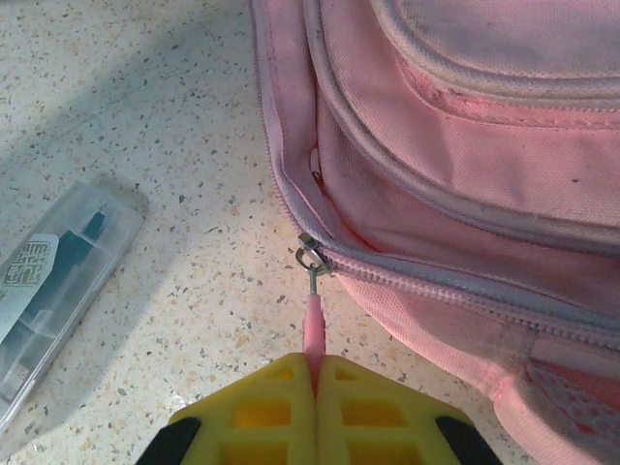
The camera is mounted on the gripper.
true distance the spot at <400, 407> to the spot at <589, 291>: 3 in
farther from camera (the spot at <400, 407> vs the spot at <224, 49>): the spot at <224, 49>
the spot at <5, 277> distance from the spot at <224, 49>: 6 in
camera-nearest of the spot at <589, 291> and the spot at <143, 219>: the spot at <589, 291>
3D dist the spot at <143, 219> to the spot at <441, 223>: 6 in
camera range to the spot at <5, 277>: 7 in
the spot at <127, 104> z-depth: 8 in
